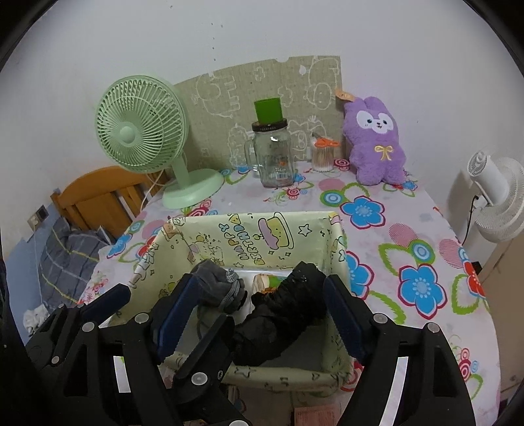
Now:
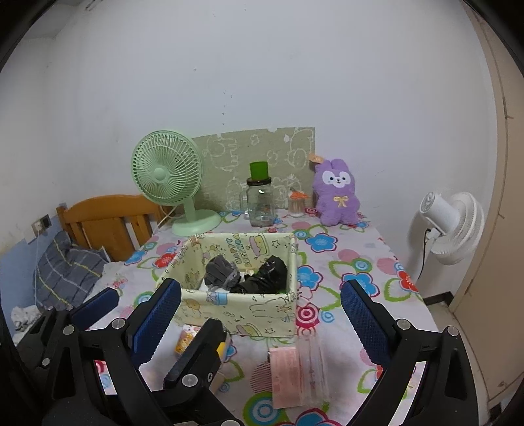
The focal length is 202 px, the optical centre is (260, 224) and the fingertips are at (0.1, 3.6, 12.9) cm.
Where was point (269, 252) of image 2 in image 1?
[293, 243]
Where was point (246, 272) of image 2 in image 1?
[256, 273]
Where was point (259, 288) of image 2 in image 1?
[278, 332]
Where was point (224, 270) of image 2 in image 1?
[215, 290]
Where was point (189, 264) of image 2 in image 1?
[164, 272]
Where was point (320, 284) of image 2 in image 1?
[371, 289]
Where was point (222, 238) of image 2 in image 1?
[212, 224]
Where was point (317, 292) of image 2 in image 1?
[368, 302]
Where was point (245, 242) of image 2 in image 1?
[252, 228]
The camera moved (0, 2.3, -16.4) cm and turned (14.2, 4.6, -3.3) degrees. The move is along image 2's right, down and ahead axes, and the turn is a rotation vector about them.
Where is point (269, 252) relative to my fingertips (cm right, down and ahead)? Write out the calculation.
Same point in image 1: (293, 243)
Lens distortion: small
Without the rotation = (293, 243) rotated by (-14.2, -4.6, 3.3) degrees = (275, 297)
Shift in y = 297 - 252 = 45 px
Pixels from centre = 297 - 224 = 73 px
Depth = (focal length * move down - pixels from centre * move ahead) / shift = (202 * 2.3 - 73 * (-16.4)) / 45 = (464.6 - (-1197.2)) / 45 = 1661.8 / 45 = 36.9 cm
Right of the camera = (x - centre x) * depth / focal length = (269 - 260) * 36.9 / 202 = 1.6 cm
Down from the camera = (y - centre y) * depth / focal length = (252 - 224) * 36.9 / 202 = 5.1 cm
Offset = (right, down, depth) - fingertips = (1.6, 5.1, 36.9) - (0.1, 3.6, 12.9) = (1.5, 1.5, 24.0) cm
Between the fingers? no
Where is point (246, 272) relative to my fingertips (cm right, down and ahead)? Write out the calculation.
Same point in image 1: (256, 273)
Lens distortion: small
Without the rotation = (256, 273) rotated by (-14.2, -4.6, 3.3) degrees = (234, 330)
Shift in y = 330 - 272 = 58 px
Pixels from centre = 330 - 224 = 106 px
Depth = (focal length * move down - pixels from centre * move ahead) / shift = (202 * 2.3 - 106 * (-16.4)) / 58 = (464.6 - (-1738.4)) / 58 = 2203 / 58 = 38.0 cm
Right of the camera ≈ -2.8 cm
Down from the camera ≈ 9.2 cm
Offset = (right, down, depth) - fingertips = (-2.8, 9.2, 38.0) - (0.1, 3.6, 12.9) = (-2.9, 5.6, 25.1) cm
Between the fingers? no
